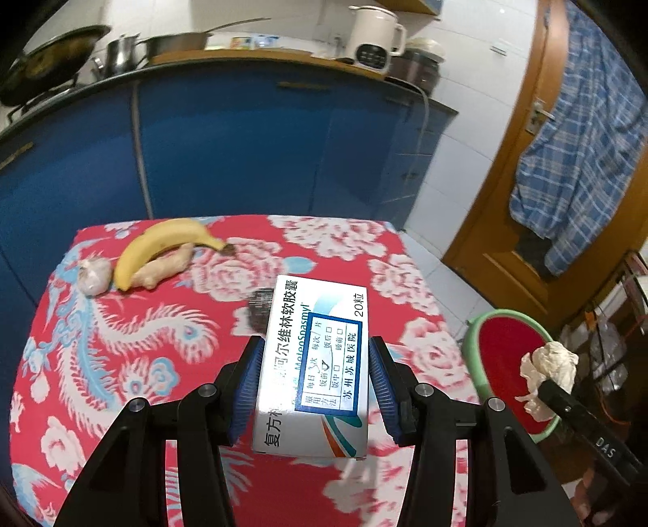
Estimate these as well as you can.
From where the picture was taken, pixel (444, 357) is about 25 cm away.
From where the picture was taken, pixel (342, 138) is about 65 cm away.
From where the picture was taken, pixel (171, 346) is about 21 cm away.
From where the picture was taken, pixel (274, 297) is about 12 cm away.
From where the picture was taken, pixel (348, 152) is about 70 cm away.
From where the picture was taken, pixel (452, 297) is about 113 cm away.
